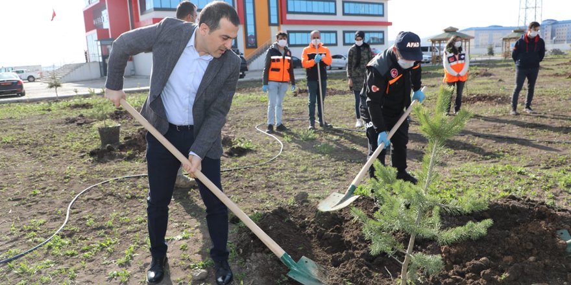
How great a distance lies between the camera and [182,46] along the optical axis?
2.62 metres

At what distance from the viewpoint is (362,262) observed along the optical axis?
118 inches

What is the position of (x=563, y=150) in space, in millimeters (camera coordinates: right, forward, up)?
(4177, 5945, -122)

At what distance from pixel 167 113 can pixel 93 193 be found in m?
2.67

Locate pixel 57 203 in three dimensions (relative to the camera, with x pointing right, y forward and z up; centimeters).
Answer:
(-263, 457, -71)

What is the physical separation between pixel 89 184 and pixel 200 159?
3267 mm

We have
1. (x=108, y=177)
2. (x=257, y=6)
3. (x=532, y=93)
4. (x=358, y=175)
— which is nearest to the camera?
(x=358, y=175)

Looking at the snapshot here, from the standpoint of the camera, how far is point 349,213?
12.5 feet

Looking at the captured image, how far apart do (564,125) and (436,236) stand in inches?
270

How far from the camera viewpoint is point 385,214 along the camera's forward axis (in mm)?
2324

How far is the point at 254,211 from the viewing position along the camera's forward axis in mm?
4141

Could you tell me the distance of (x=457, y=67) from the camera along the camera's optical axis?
8391 mm

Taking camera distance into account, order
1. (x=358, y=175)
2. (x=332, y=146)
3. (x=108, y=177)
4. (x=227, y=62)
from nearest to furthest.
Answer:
(x=227, y=62), (x=358, y=175), (x=108, y=177), (x=332, y=146)

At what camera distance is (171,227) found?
3883mm

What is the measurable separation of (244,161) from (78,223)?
8.64 feet

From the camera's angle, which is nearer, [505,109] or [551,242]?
[551,242]

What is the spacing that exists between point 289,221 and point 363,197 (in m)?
0.95

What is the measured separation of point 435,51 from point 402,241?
117 ft

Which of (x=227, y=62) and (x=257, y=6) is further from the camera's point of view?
(x=257, y=6)

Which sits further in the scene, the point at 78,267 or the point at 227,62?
the point at 78,267

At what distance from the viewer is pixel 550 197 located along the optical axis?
4090mm

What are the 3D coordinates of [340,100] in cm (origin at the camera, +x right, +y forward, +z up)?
(178, 1270, 134)

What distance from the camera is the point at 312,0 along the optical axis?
3850cm
